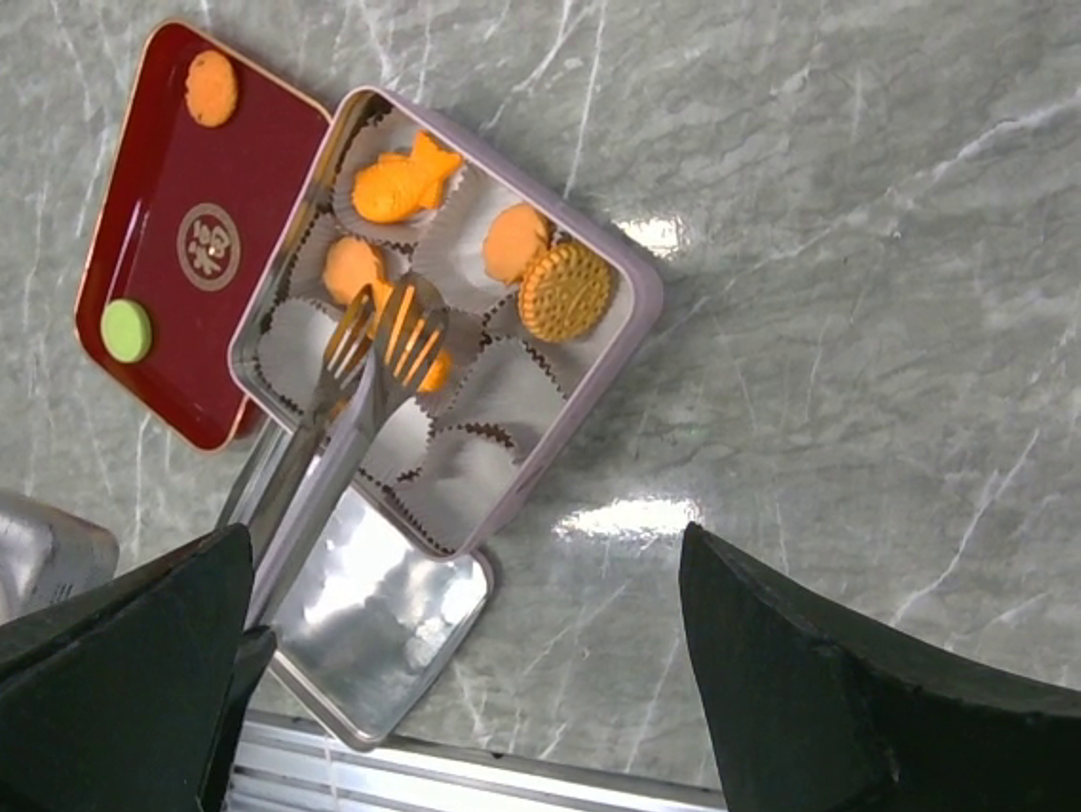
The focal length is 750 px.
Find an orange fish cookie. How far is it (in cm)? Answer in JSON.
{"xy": [403, 185], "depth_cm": 39.8}
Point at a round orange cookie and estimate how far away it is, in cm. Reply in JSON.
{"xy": [213, 77], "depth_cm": 45.4}
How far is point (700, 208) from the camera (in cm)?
35.6
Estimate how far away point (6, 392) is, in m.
0.625
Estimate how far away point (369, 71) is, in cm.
41.8
